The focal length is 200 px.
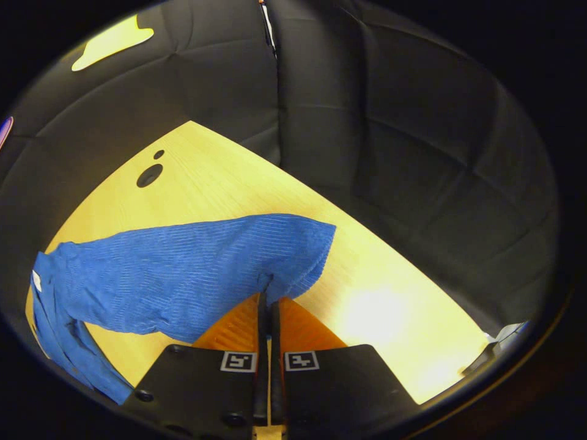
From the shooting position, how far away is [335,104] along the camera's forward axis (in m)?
0.45

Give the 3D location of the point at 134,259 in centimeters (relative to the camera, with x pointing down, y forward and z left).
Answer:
(4.7, 15.3, 16.6)

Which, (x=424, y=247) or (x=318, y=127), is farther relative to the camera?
(x=424, y=247)

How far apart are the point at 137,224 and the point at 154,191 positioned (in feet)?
0.20

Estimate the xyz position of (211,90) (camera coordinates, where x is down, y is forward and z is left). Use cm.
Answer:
(-35.2, 33.2, 17.5)

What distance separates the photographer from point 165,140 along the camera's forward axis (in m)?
0.31

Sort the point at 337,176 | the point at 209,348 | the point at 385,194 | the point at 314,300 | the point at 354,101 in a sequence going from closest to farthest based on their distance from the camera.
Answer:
the point at 209,348 < the point at 314,300 < the point at 354,101 < the point at 385,194 < the point at 337,176

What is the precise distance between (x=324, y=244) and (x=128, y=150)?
17.61 inches

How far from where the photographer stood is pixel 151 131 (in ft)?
0.99

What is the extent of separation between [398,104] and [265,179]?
1.405 feet

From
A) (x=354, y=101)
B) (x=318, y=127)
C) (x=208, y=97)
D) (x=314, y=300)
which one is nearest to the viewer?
(x=314, y=300)

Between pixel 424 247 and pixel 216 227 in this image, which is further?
pixel 424 247

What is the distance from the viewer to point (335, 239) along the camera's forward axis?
0.17 m

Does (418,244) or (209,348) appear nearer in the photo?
(209,348)

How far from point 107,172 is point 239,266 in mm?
419

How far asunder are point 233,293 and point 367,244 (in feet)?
0.40

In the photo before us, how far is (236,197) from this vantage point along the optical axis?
0.657ft

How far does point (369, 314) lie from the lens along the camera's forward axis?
13.2cm

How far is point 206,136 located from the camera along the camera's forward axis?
28.6 cm

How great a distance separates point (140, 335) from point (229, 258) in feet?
0.43

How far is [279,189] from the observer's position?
0.665ft

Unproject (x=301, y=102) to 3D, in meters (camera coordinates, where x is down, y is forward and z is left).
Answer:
(-0.389, 0.477, -0.038)

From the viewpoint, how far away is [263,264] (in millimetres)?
151
